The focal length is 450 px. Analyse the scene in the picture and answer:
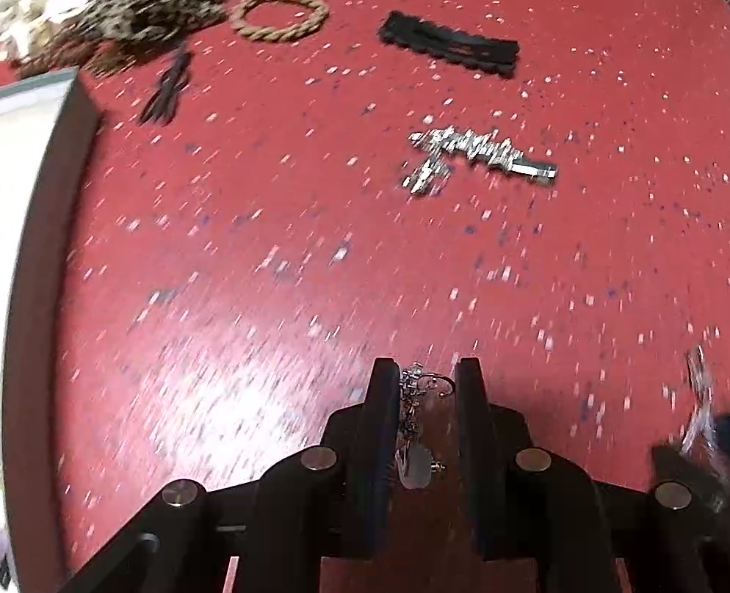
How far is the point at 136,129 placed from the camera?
20.5 cm

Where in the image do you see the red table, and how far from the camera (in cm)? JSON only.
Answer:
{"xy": [291, 223], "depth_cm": 19.0}

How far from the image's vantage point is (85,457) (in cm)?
15.3

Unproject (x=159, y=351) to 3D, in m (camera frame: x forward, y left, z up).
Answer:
(0.170, 0.084, -0.023)

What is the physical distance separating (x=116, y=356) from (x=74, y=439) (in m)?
0.042

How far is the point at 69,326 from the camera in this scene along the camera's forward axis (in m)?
0.171

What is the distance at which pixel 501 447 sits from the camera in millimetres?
87

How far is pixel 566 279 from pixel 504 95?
0.362 feet

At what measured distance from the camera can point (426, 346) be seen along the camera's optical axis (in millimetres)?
175

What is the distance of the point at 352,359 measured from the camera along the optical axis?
0.172 meters

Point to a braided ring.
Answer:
[279, 14]

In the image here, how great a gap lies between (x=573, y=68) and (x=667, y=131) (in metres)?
0.073

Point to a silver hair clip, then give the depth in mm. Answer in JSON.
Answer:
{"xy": [482, 153], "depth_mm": 197}

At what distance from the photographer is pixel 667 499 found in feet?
0.197

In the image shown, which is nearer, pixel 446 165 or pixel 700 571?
pixel 700 571

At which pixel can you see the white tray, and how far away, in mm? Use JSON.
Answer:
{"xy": [56, 208], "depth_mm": 171}

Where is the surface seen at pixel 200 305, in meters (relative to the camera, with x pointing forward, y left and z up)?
(0.177, 0.067, -0.005)

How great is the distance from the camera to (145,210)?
190 millimetres

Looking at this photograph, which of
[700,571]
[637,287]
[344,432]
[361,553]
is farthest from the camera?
[637,287]

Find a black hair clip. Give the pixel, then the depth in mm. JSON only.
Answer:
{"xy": [449, 42], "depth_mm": 225}

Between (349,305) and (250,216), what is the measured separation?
5.9 cm

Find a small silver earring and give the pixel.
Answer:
(416, 445)

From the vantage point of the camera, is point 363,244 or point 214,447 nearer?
point 214,447
